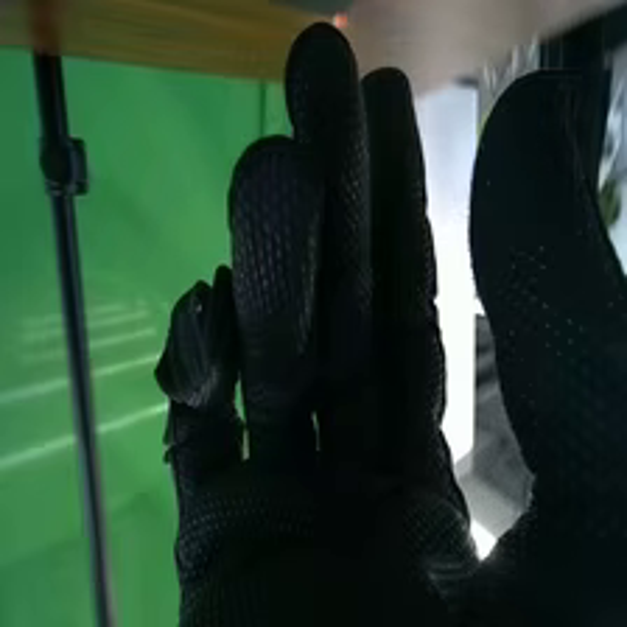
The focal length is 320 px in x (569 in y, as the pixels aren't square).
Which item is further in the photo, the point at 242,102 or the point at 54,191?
the point at 242,102

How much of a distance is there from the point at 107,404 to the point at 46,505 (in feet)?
0.75

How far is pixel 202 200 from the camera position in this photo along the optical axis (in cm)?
110.1

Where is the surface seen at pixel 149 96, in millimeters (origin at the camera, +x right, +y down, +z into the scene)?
(-527, -382, 993)

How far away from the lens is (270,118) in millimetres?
1191

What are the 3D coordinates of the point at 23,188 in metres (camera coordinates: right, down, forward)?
(-0.815, -0.191, 0.874)

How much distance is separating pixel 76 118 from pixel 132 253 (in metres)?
0.26

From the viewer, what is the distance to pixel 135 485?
1079 millimetres

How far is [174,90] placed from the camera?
1.03 m

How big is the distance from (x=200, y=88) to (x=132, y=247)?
14.56 inches

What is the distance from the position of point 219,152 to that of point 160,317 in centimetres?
38.0

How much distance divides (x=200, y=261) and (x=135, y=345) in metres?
0.26

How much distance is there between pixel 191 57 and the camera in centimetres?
30.8

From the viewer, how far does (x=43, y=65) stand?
0.944ft

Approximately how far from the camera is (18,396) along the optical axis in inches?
35.62

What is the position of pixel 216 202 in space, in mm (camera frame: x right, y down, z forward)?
(-355, -217, 1128)

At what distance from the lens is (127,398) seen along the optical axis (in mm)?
1041

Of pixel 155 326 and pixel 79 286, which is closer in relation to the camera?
pixel 79 286

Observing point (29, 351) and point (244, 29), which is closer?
point (244, 29)

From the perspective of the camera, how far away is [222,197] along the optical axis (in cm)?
113.5

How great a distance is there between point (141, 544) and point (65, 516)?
23.3 centimetres
